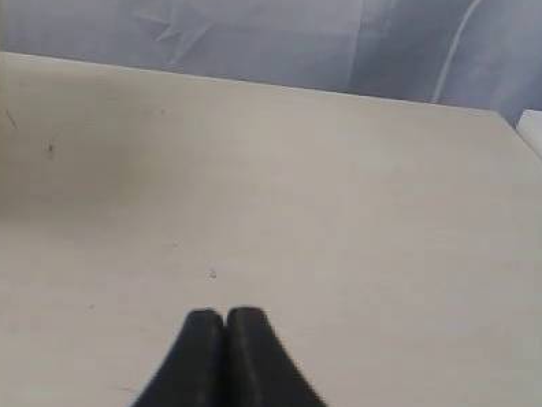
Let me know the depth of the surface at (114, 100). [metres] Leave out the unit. 0.610
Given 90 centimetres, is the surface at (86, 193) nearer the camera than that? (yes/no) Yes.
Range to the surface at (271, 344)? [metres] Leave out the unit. 0.100
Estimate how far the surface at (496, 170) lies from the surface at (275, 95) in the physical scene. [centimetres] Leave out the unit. 22.2
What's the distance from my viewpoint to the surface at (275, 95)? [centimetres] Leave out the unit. 68.7
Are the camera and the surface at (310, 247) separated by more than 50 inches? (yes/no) No.
